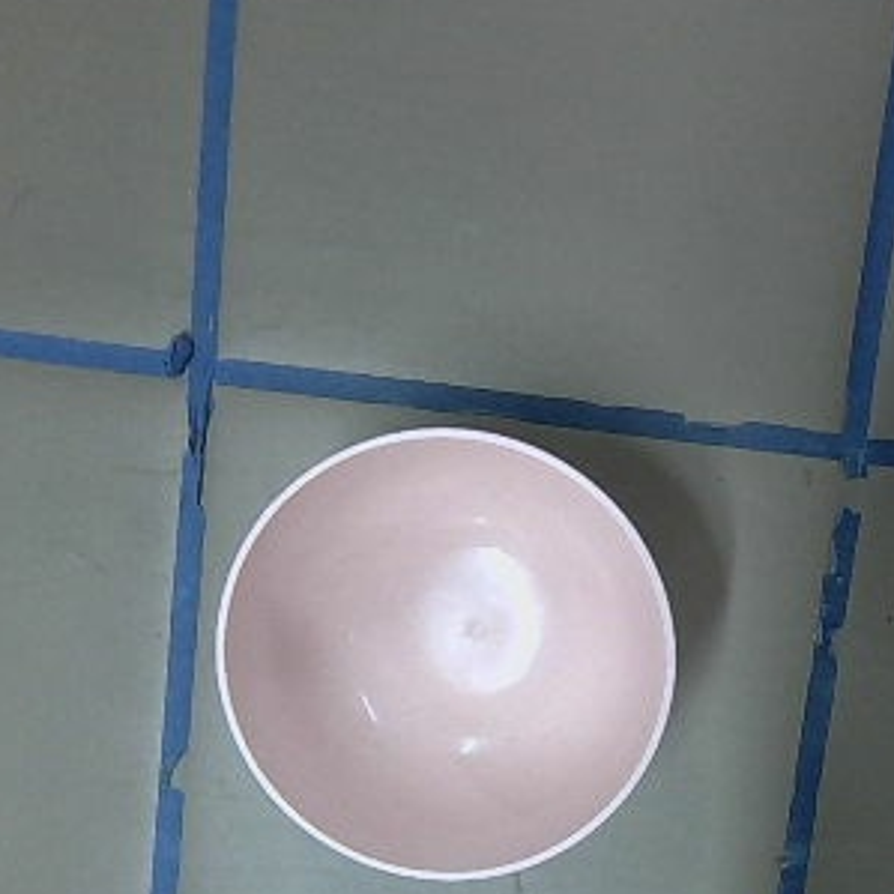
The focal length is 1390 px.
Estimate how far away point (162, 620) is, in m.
0.513
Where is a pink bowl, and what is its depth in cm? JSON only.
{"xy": [444, 632], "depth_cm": 50.4}
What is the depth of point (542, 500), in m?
0.468
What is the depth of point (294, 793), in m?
0.455
